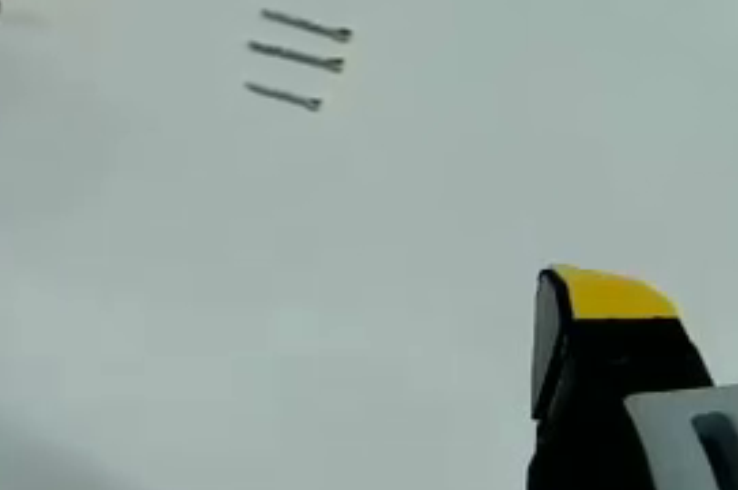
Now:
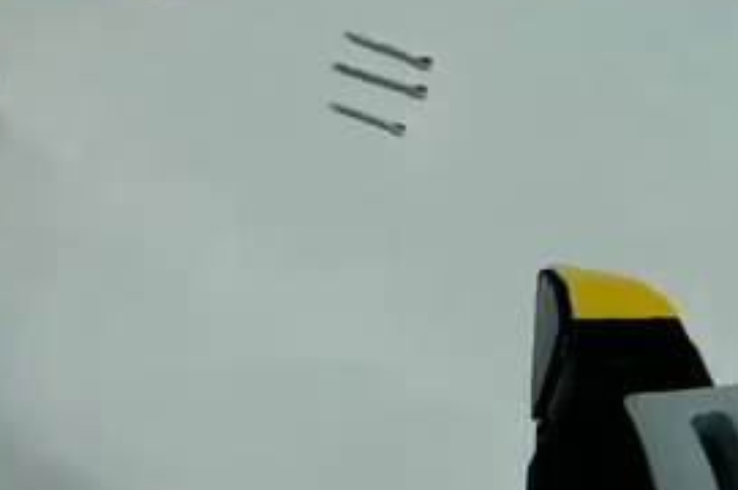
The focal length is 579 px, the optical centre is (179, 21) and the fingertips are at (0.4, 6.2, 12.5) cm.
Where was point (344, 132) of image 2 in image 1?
[258, 112]
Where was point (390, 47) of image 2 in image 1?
[308, 22]
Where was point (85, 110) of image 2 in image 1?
[5, 105]
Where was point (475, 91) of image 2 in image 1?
[399, 61]
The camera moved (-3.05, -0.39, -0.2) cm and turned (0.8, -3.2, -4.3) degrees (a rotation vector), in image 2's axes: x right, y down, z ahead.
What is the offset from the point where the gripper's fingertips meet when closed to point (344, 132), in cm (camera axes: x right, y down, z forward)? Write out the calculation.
Match in image 1: (258, 112)
Lens distortion: too large to triangulate
Depth: about 26.7 cm
Right of the camera: about 8.0 cm
Down from the camera: about 5.4 cm
Offset = (right, down, depth) - fingertips = (8.0, 5.4, 26.7) - (0.4, 6.2, 12.5) = (7.6, -0.8, 14.2) cm
If I closed now, would that point be between the fingertips? no
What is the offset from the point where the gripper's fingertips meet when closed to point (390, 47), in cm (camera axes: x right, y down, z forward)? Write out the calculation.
Match in image 1: (308, 22)
Lens distortion: too large to triangulate
Depth: about 30.6 cm
Right of the camera: about 11.7 cm
Down from the camera: about 1.5 cm
Offset = (right, down, depth) - fingertips = (11.7, 1.5, 30.6) - (0.4, 6.2, 12.5) = (11.3, -4.7, 18.1) cm
If I closed now, would that point be between the fingertips? no
